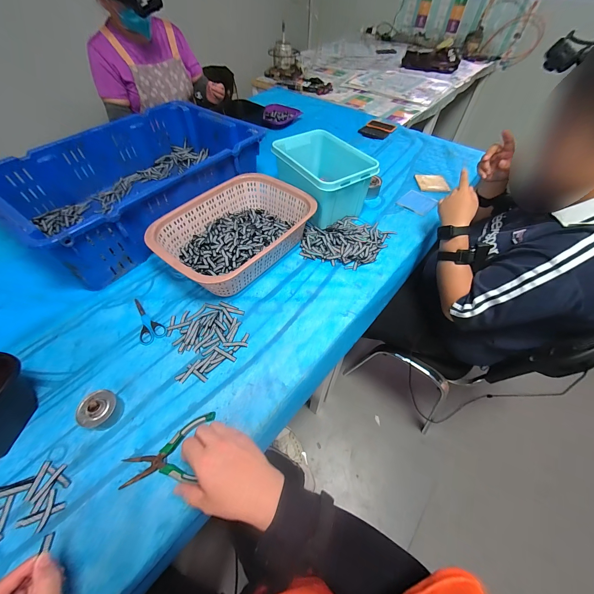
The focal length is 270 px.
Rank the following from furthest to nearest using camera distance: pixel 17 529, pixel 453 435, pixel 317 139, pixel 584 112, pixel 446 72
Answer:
pixel 446 72 → pixel 453 435 → pixel 317 139 → pixel 584 112 → pixel 17 529

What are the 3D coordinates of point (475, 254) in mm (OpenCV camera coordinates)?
(429, -103, 641)

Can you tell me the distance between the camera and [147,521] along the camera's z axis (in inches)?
15.39

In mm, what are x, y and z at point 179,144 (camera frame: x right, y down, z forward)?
(-455, -588, 1029)

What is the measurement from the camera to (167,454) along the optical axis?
0.435 m

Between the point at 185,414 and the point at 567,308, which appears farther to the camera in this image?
the point at 567,308

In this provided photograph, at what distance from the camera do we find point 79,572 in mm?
363

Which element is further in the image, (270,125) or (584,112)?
(270,125)

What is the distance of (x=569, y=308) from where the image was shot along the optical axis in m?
0.527

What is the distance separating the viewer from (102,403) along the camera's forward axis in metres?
0.461

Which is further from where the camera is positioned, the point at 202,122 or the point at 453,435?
the point at 453,435

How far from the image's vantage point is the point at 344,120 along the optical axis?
124.3 centimetres

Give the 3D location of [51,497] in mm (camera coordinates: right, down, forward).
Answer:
(-377, 308, 410)

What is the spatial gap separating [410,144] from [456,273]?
73.1 centimetres

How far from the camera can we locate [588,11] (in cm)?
153.5

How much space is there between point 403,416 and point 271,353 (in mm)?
890

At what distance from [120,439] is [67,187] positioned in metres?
0.832

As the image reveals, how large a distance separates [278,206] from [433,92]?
1.330 metres

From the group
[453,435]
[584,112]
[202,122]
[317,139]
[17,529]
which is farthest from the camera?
[453,435]

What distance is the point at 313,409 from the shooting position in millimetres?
1163

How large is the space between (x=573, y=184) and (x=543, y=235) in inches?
4.62

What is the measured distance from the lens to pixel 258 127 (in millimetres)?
830

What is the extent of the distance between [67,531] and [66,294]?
47.9cm
